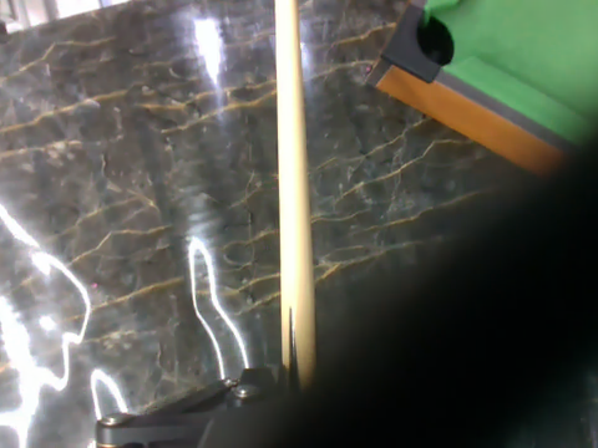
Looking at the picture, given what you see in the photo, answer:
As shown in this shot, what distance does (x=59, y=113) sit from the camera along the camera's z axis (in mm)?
423

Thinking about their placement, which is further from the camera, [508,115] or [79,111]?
[79,111]

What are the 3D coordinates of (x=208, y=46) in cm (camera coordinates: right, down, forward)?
(-6.9, -13.5, 43.0)

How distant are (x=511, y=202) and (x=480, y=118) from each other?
0.279 ft

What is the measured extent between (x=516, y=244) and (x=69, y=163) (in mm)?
347

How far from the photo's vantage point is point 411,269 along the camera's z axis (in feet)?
1.434

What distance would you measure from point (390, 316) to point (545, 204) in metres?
0.151

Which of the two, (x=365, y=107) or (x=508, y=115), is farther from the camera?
(x=365, y=107)

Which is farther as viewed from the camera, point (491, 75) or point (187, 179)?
point (187, 179)

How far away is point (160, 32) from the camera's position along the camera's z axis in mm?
428

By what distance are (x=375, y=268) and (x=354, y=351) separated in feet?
0.216

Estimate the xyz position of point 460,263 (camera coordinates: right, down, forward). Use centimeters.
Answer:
(12.6, 3.1, 43.8)

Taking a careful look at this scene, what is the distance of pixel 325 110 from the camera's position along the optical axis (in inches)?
17.13

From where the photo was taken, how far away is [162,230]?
42.5cm

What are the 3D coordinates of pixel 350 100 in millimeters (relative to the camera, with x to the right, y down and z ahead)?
(40, -97, 437)

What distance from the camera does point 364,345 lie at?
0.433 m

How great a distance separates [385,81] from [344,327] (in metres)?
0.189

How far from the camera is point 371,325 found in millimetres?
435

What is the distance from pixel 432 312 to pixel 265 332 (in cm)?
13.0

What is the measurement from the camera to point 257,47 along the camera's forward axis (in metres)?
0.433

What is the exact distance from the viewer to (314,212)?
1.424ft
